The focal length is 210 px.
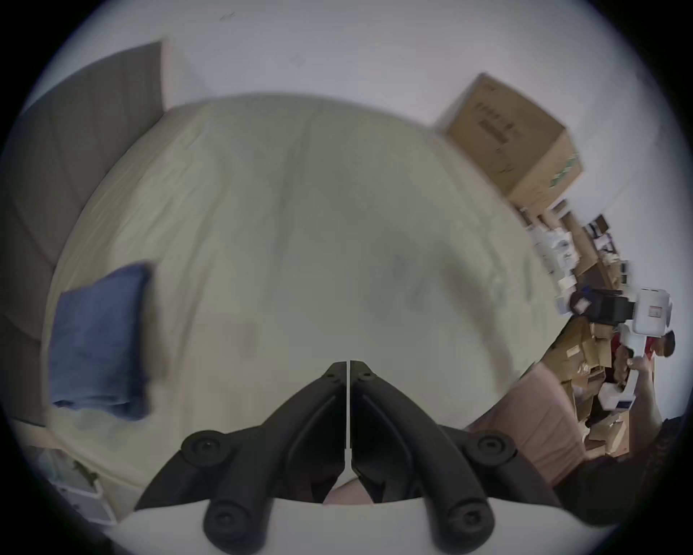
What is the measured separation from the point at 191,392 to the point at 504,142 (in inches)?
53.61

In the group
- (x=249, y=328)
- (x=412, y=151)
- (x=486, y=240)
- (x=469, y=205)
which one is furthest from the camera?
(x=412, y=151)

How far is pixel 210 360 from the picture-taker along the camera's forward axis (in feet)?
0.613

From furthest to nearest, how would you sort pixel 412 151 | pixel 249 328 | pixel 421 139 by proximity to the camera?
1. pixel 421 139
2. pixel 412 151
3. pixel 249 328

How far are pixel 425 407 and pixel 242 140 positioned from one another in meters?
0.681

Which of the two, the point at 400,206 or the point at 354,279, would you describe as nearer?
the point at 354,279

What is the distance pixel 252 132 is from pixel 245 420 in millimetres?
643

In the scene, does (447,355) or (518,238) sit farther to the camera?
(518,238)

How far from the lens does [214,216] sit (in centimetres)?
27.9

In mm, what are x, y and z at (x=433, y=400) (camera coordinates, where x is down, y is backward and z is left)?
(168, -235, -120)

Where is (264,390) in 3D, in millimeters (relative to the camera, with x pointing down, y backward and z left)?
(122, -190, 89)

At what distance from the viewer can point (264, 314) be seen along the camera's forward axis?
0.234 metres

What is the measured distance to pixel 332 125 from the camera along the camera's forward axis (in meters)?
0.579

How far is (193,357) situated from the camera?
18.1 cm

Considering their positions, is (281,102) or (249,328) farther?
(281,102)

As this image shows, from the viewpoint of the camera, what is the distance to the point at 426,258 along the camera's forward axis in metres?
0.364

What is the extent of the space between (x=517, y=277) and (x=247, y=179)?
73.1cm

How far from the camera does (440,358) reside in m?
0.270

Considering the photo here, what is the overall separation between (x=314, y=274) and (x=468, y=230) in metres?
0.434

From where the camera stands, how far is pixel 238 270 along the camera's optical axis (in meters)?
0.251

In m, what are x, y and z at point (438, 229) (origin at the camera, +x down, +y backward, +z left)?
(-0.109, -0.423, -0.205)

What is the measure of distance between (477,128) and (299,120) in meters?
0.983

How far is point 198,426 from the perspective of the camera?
0.471 ft
